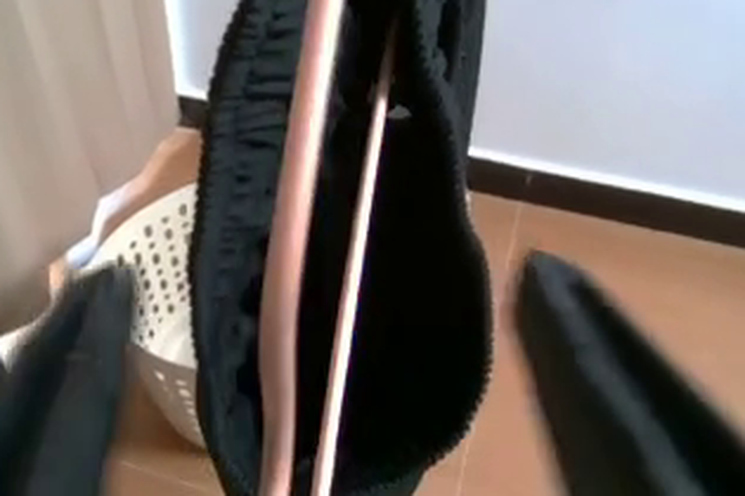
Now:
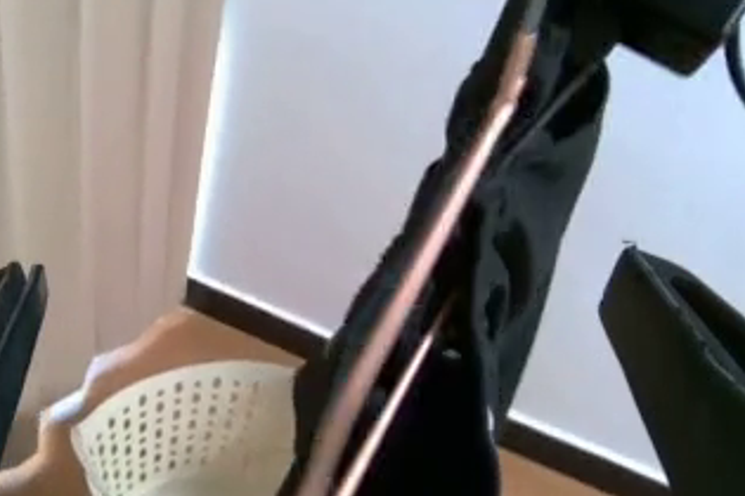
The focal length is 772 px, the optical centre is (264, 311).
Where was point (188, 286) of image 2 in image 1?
[180, 106]
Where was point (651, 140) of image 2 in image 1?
out of view
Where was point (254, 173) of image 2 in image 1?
out of view
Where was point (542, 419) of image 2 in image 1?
[582, 163]
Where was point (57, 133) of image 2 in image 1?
out of view
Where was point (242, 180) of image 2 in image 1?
out of view
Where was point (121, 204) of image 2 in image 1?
[76, 23]
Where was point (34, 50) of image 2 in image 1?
out of view
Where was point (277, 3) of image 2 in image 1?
out of view
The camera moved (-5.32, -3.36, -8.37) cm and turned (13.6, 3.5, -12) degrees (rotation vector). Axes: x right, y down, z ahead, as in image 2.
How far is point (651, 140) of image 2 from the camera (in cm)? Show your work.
In image 1: out of view, so can't triangulate
Depth ≈ 127.2 cm
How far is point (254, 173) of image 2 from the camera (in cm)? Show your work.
In image 1: out of view, so can't triangulate
Depth ≈ 162.4 cm
